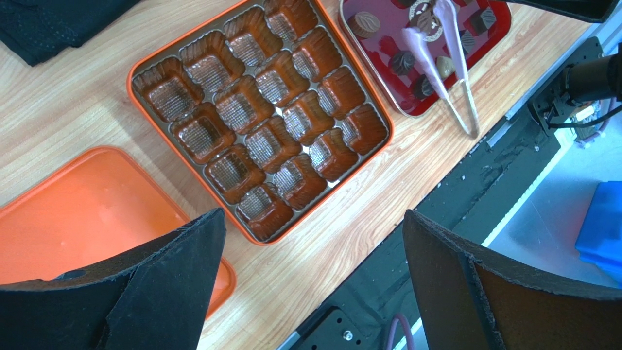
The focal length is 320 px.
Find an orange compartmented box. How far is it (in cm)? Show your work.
Location: (253, 94)
Opposite edges: (202, 24), (338, 185)
Apparent size = sqrt((338 - 202)^2 + (185 - 24)^2) = 211 px
True size ≈ 18.2 cm
Depth = focal length * true size / apparent size = 320 * 18.2 / 211 = 27.6 cm
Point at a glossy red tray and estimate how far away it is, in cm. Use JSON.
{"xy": [376, 47], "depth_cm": 37.5}
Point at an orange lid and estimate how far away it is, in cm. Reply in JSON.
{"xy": [98, 209], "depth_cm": 27.7}
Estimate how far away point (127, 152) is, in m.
0.285
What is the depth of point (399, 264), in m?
0.400
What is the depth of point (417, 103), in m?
0.397
